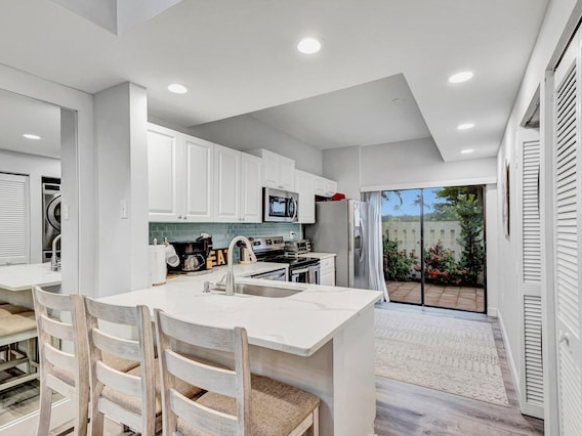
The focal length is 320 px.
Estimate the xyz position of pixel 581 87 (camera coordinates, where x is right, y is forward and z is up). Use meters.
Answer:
(0.99, 1.06, 0.44)

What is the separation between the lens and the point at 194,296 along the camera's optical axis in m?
2.05

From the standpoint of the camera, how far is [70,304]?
1.51m

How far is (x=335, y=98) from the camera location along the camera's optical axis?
11.7 feet

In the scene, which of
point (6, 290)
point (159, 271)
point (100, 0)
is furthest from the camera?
point (159, 271)

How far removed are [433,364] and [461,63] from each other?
8.50 ft

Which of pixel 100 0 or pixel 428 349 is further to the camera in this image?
pixel 428 349

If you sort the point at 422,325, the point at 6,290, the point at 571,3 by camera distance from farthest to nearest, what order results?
the point at 422,325
the point at 6,290
the point at 571,3

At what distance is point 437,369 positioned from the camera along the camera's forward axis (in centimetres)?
290

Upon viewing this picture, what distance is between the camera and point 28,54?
1901mm

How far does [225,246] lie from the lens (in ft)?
12.5

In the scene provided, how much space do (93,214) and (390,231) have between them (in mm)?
4391

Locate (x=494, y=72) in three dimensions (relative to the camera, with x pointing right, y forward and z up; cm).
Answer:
(136, 211, 98)

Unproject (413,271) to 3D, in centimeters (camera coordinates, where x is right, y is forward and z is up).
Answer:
(204, 528, -90)

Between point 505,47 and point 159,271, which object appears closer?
point 505,47

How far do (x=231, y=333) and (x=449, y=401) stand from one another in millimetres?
2195

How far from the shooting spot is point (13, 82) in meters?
2.06

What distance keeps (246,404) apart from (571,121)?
160 centimetres

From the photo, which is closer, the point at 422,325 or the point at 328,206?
the point at 422,325

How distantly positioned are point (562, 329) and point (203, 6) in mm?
2158

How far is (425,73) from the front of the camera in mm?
2121

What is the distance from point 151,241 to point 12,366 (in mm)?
1278

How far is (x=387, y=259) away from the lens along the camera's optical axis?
5.50 metres
